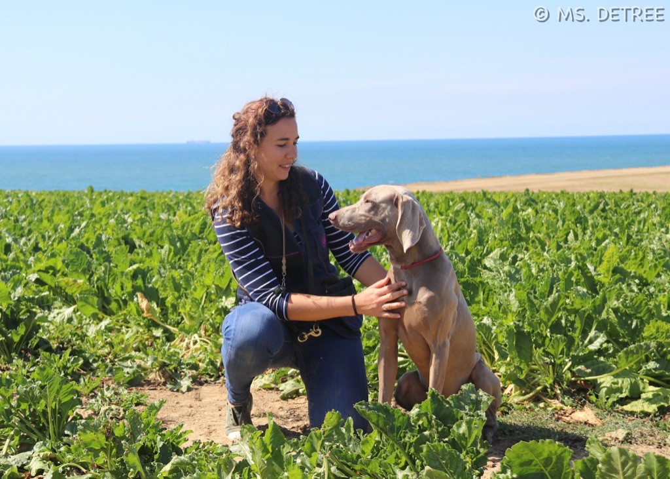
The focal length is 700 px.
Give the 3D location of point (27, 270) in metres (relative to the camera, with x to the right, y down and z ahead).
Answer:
(-3.20, 0.32, 7.27)

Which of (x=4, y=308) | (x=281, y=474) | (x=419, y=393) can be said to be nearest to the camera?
(x=281, y=474)

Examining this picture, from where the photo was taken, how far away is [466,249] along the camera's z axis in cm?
745

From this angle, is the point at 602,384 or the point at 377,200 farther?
the point at 602,384

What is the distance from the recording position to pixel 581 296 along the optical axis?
17.1 feet

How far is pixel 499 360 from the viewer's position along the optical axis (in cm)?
539

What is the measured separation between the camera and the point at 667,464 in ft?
8.40

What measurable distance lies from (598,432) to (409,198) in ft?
7.22

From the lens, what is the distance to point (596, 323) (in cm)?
527

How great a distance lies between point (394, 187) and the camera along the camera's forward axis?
3641mm

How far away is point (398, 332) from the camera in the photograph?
3844 millimetres

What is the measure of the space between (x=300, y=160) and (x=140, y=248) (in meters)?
4.54

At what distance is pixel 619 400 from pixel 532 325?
30.6 inches

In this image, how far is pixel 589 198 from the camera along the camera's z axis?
42.3 feet

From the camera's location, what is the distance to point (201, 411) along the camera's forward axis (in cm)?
512

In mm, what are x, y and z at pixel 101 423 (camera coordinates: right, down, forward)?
(-1183, 932, 3539)

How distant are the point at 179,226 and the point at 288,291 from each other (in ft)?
19.5

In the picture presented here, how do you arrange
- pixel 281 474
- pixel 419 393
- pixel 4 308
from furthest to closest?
pixel 4 308 → pixel 419 393 → pixel 281 474

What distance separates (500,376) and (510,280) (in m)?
0.92

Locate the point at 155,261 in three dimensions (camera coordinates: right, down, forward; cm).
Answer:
(-200, 25, 777)

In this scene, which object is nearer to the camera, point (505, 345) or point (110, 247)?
point (505, 345)

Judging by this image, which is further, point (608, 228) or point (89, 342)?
point (608, 228)

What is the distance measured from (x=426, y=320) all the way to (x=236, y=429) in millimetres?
1662
